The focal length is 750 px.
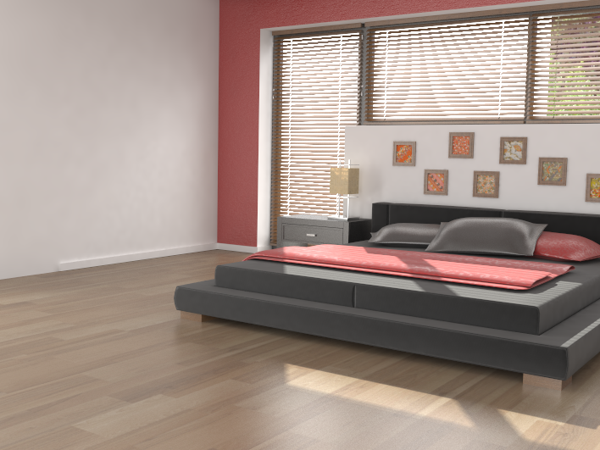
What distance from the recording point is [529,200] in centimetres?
557

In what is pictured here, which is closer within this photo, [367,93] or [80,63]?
[80,63]

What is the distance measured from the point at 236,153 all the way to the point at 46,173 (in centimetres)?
203

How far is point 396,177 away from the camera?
617 cm

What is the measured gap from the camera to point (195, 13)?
22.8 feet

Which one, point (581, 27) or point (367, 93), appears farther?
point (367, 93)

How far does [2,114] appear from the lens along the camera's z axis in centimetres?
538

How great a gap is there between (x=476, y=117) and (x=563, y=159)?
0.89 metres

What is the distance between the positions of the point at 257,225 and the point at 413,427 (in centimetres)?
462

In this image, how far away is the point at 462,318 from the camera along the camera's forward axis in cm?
347

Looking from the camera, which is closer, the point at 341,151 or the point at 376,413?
the point at 376,413

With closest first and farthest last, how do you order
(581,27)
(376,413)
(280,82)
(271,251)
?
(376,413) → (271,251) → (581,27) → (280,82)

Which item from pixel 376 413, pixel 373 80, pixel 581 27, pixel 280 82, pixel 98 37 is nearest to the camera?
pixel 376 413

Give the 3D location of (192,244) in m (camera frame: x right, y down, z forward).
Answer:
(-1.02, 0.19, 7.14)

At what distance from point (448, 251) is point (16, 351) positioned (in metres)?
2.79

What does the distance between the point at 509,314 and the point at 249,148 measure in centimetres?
419

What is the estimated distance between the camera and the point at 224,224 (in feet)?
24.2

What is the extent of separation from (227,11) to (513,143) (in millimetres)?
3113

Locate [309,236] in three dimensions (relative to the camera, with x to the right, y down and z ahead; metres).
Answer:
(0.08, 0.09, 6.16)

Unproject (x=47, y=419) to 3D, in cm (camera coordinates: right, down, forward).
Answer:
(-89, 69, 264)

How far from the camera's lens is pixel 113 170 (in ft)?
20.6

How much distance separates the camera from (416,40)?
635cm

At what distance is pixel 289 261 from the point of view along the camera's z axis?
4369 millimetres
